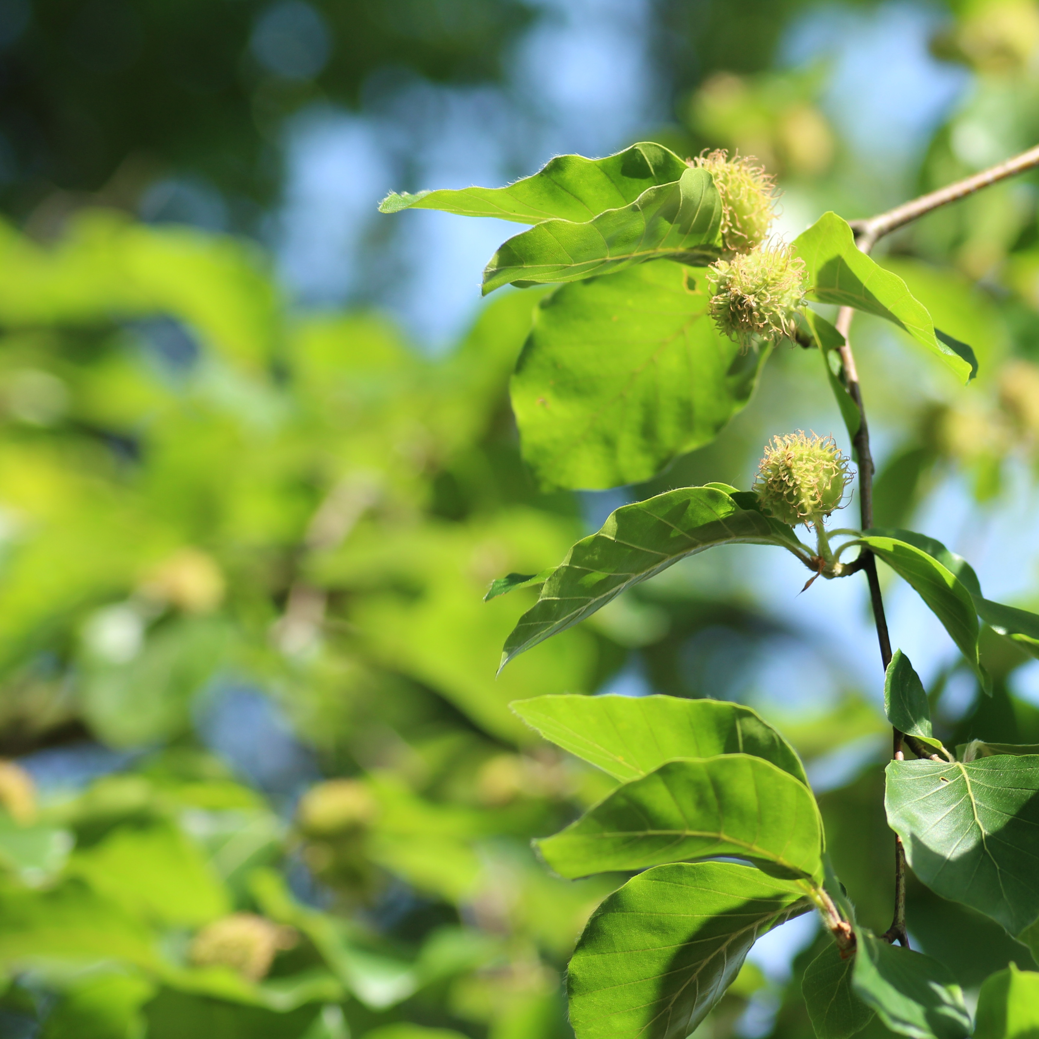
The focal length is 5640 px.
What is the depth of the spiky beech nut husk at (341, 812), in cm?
180.0
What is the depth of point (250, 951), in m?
1.385
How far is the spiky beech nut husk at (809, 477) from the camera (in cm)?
119.2
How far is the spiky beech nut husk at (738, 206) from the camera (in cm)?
121.5
